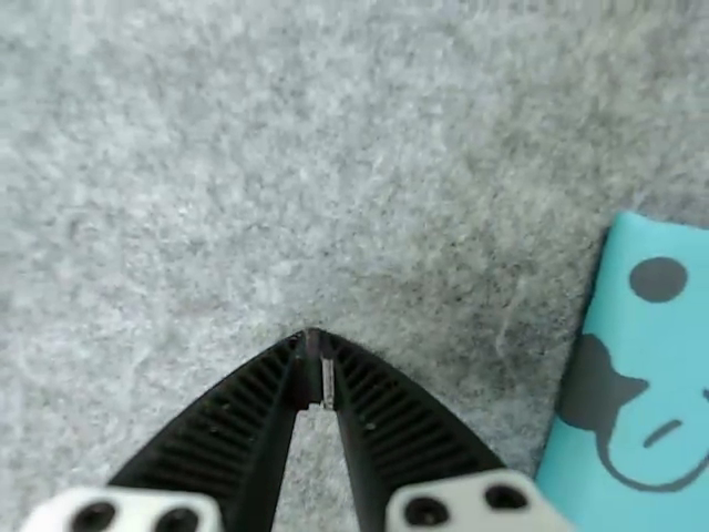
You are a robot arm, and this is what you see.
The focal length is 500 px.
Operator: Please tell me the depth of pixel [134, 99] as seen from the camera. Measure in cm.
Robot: 10.9 centimeters.
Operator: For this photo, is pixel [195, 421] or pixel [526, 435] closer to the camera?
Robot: Pixel [195, 421].
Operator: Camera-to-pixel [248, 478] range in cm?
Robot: 8.2 centimeters.
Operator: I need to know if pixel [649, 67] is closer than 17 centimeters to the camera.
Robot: Yes.
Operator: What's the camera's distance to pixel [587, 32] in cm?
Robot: 10.7 centimeters.
